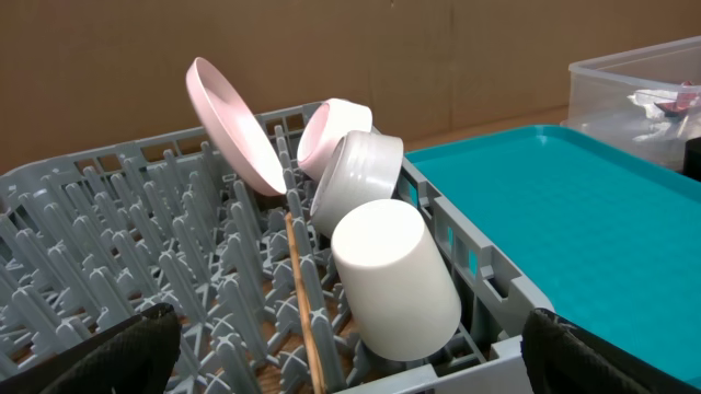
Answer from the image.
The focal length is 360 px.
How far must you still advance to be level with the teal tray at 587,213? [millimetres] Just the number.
267

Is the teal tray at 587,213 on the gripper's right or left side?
right

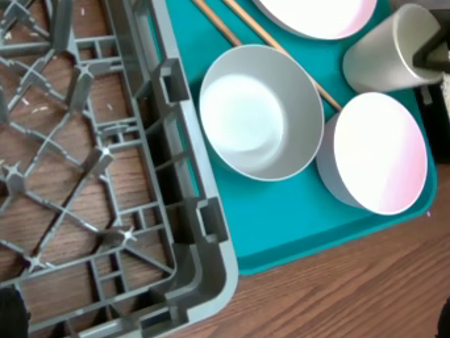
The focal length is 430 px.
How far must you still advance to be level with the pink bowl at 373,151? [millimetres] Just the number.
347

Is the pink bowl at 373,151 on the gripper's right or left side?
right

